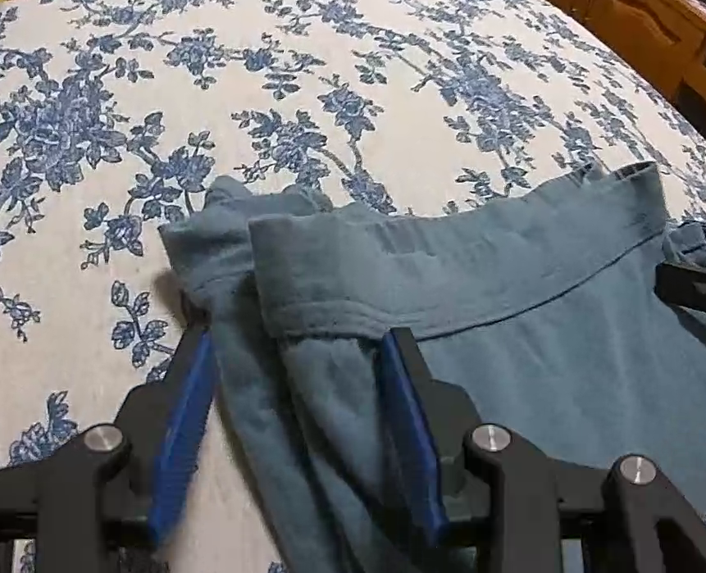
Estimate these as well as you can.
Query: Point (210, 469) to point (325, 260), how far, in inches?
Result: Roughly 2.5 in
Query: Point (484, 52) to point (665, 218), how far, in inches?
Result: Roughly 6.7 in
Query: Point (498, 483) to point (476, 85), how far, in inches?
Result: Roughly 10.0 in
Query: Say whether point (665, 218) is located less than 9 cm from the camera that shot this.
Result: Nope
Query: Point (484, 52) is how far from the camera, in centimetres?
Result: Roughly 30.3 cm
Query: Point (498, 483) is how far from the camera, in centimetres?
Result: Roughly 7.3 cm
